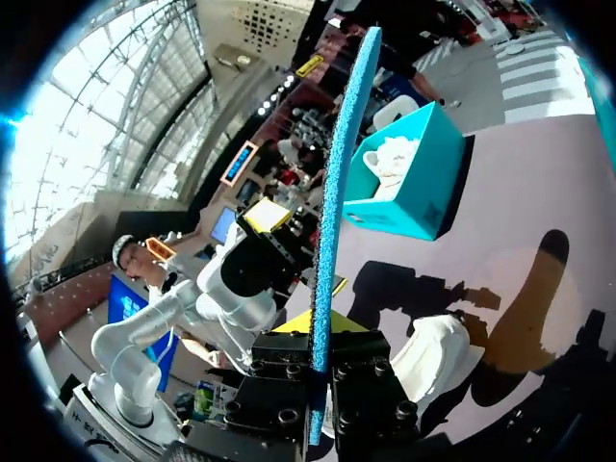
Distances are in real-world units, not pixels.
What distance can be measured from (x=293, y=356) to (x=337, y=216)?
2.31 inches

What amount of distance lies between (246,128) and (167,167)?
9.288 feet

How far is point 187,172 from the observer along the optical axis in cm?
529.1

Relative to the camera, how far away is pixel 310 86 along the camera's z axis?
15.273ft

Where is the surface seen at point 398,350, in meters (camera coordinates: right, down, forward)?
(0.140, 0.207, 0.308)

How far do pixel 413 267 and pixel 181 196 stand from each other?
7268mm

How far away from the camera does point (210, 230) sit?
242.46 inches

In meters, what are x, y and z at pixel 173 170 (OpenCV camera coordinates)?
(-4.529, -2.018, 4.761)

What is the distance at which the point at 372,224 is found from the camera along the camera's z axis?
1.800 ft

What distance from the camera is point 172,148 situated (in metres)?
4.291

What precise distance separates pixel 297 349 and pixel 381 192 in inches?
26.09

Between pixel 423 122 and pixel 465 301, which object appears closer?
pixel 465 301

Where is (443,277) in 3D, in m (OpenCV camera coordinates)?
(0.220, 0.074, 0.315)

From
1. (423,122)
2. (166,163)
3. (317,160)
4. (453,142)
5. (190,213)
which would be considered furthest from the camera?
(190,213)

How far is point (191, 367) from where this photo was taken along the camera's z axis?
1.837 metres

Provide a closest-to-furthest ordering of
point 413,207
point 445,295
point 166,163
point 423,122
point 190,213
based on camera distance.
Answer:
point 445,295, point 413,207, point 423,122, point 166,163, point 190,213

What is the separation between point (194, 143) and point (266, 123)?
2.377 metres

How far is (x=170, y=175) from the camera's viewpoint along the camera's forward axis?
4.743 meters

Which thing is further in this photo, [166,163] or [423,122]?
[166,163]

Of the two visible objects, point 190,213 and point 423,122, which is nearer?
point 423,122

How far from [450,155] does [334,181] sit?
0.453 meters

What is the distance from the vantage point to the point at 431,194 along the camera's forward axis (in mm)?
356

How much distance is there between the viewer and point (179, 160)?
4.761 meters
